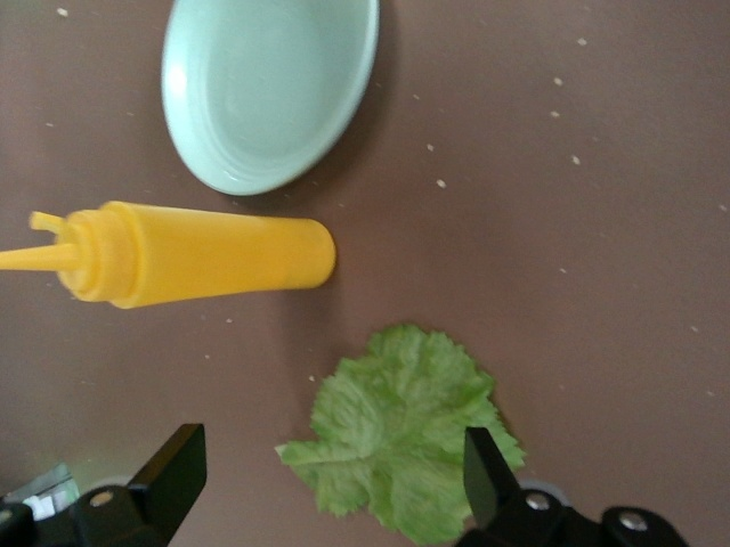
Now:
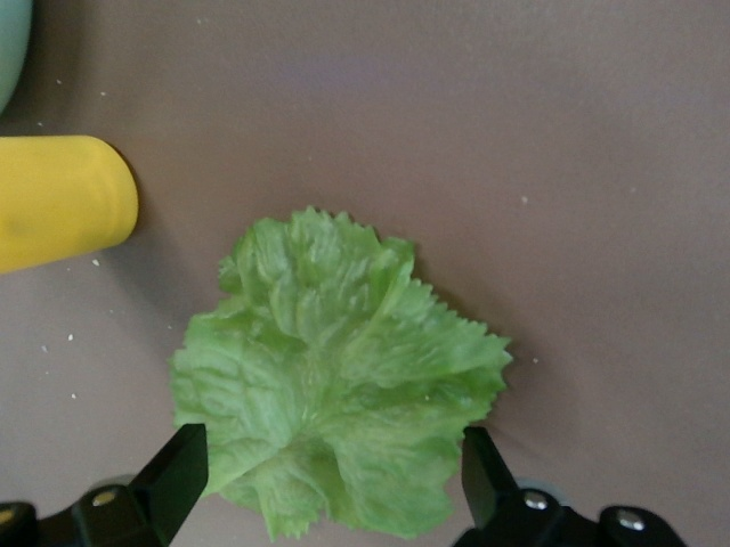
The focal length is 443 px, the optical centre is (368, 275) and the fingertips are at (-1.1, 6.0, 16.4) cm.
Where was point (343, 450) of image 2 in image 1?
[403, 475]
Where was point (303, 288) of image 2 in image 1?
[419, 374]
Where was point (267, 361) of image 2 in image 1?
[375, 403]
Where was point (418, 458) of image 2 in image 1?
[451, 498]
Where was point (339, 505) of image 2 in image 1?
[382, 507]
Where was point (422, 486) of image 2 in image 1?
[449, 514]
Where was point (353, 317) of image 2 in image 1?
[442, 403]
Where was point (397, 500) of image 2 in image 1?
[429, 517]
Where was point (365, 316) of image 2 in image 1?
[448, 406]
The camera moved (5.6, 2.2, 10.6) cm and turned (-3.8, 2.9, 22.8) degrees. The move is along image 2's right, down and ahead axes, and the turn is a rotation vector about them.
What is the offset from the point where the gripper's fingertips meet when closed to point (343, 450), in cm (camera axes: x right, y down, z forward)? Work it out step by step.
Same point in image 1: (403, 475)
Lens distortion: small
Corrected for the turn = (403, 475) rotated by (3.8, -2.9, -22.8) degrees = (447, 416)
Parallax in x = 447 - 343 = 104 px
Pixels from centre = 447 - 368 = 79 px
Depth = (focal length * move right - pixels from centre * move ahead) / parallax = (443 * 5.6 - 79 * 10.6) / 104 = (2480.8 - 837.4) / 104 = 1643.4 / 104 = 15.8 cm
Right of the camera = (x - centre x) * depth / focal length = (343 - 368) * 15.8 / 443 = -0.9 cm
Down from the camera = (y - centre y) * depth / focal length = (450 - 275) * 15.8 / 443 = 6.2 cm
From the fingertips = (right, down, depth) - fingertips = (-0.9, 6.2, 15.8) - (-1.1, 6.0, 16.4) = (0.2, 0.2, -0.6) cm
If I closed now, would that point be between the fingertips? yes
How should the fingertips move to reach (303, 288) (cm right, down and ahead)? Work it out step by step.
Same point in image 1: (419, 374)
Lens distortion: small
Corrected for the turn = (419, 374) rotated by (3.8, -2.9, -22.8) degrees = (425, 321)
Parallax in x = 425 - 303 = 122 px
Pixels from centre = 425 - 368 = 57 px
Depth = (focal length * move right - pixels from centre * move ahead) / parallax = (443 * 5.6 - 57 * 10.6) / 122 = (2480.8 - 604.2) / 122 = 1876.6 / 122 = 15.4 cm
Right of the camera = (x - centre x) * depth / focal length = (303 - 368) * 15.4 / 443 = -2.3 cm
Down from the camera = (y - centre y) * depth / focal length = (288 - 275) * 15.4 / 443 = 0.5 cm
From the fingertips = (right, down, depth) - fingertips = (-2.3, 0.5, 15.4) - (-1.1, 6.0, 16.4) = (-1.2, -5.5, -1.0) cm
If I closed now, would that point be between the fingertips? no
